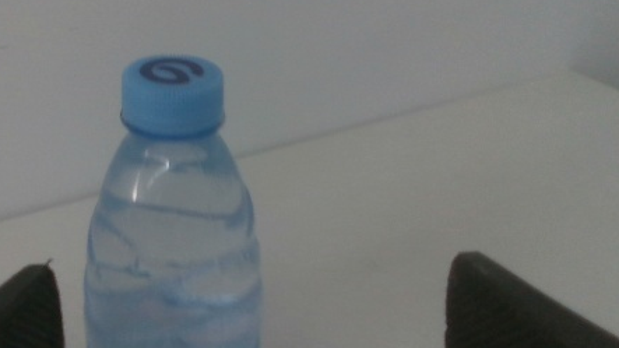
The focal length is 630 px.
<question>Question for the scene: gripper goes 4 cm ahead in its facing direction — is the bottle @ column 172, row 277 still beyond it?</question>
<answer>Yes</answer>
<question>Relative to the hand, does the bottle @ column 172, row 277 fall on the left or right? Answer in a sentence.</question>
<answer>The side of the gripper that the bottle @ column 172, row 277 is on is the left.</answer>
